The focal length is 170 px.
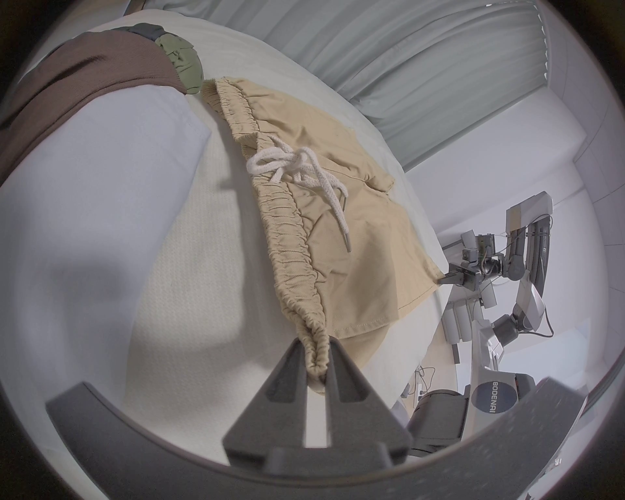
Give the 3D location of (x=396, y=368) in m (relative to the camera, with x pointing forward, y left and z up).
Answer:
(0.186, -0.115, -0.160)

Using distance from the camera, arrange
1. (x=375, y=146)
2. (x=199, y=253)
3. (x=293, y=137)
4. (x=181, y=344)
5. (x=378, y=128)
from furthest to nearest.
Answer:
(x=378, y=128) > (x=375, y=146) > (x=293, y=137) > (x=199, y=253) > (x=181, y=344)

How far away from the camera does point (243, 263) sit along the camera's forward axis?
0.11 meters

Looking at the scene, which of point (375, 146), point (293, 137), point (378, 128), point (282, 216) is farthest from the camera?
point (378, 128)

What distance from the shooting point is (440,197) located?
5.657 ft

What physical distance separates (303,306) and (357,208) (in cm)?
18.5

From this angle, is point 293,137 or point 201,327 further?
point 293,137

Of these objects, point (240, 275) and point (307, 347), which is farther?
point (240, 275)

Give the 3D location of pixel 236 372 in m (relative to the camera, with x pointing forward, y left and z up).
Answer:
(0.081, 0.045, -0.072)

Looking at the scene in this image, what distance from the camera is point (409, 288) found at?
26.6 cm

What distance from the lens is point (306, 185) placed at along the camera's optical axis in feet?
0.47

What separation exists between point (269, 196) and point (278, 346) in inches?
4.24

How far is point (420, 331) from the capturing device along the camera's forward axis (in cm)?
28.0

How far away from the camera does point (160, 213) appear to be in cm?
7.5

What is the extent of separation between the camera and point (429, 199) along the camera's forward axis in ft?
5.96

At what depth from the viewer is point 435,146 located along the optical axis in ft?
4.99

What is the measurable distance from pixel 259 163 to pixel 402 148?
6.783 ft

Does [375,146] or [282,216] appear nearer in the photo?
[282,216]

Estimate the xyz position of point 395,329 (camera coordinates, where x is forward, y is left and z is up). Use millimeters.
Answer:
(213, -119, -113)

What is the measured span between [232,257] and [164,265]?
4.4 centimetres

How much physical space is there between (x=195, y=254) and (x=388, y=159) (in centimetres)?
98.3

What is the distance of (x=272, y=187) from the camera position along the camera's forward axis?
0.13m

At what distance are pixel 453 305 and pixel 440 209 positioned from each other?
1.33m
